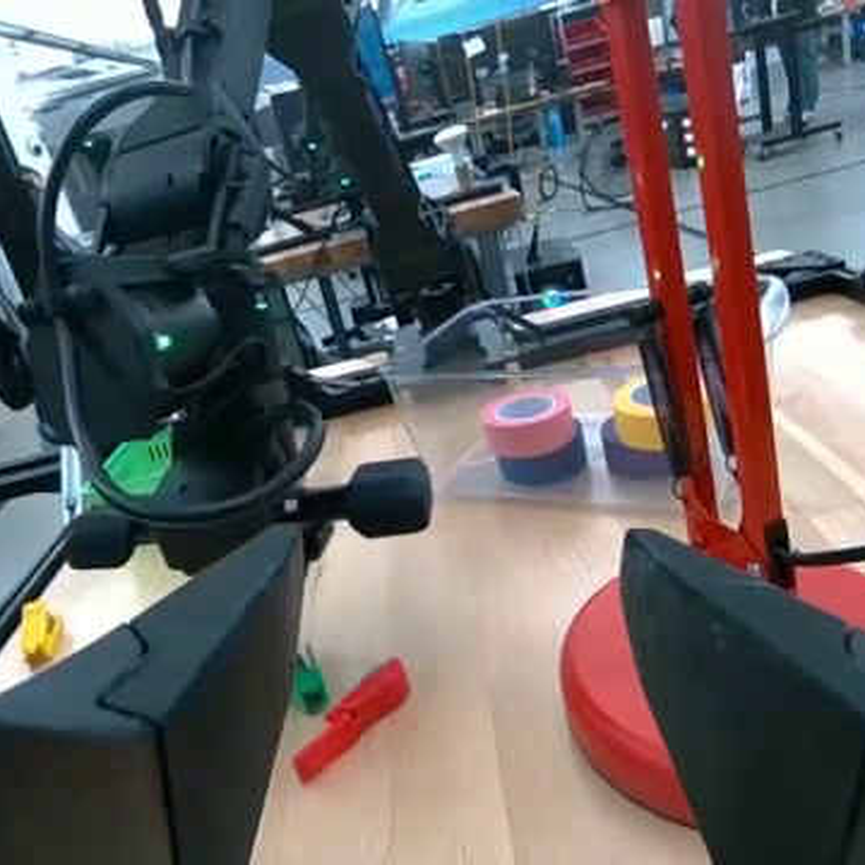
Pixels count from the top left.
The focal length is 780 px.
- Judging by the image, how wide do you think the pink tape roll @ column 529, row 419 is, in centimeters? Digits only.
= 4.0
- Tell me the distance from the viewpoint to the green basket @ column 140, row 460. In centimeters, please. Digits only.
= 35.7
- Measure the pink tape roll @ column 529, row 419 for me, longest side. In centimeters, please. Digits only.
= 5.7
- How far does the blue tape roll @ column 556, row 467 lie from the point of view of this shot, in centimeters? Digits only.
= 49.4
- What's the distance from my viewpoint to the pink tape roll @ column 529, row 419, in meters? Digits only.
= 0.477
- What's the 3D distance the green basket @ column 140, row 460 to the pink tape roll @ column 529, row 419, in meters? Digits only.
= 0.234
